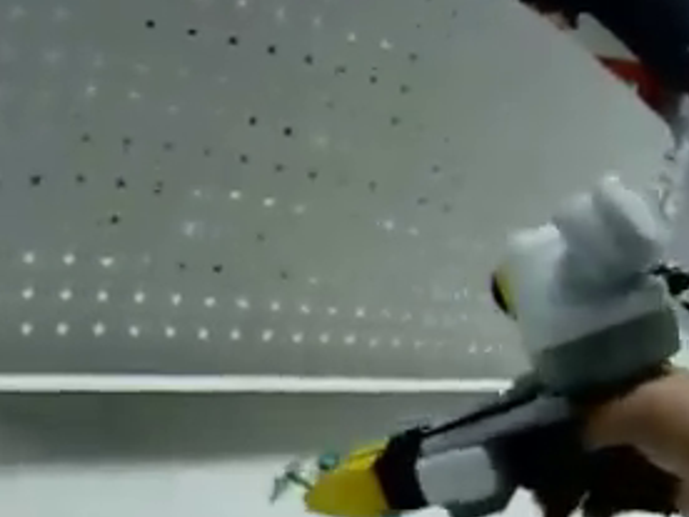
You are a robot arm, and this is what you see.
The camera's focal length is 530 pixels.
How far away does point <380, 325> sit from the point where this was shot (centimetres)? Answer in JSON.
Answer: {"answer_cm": 46}
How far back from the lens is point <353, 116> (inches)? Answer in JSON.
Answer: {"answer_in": 15}
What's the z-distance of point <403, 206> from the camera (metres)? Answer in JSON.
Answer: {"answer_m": 0.42}
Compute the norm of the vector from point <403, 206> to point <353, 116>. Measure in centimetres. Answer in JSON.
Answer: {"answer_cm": 9}
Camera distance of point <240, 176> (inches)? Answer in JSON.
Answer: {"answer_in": 14}
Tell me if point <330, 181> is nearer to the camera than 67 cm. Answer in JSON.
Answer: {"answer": true}
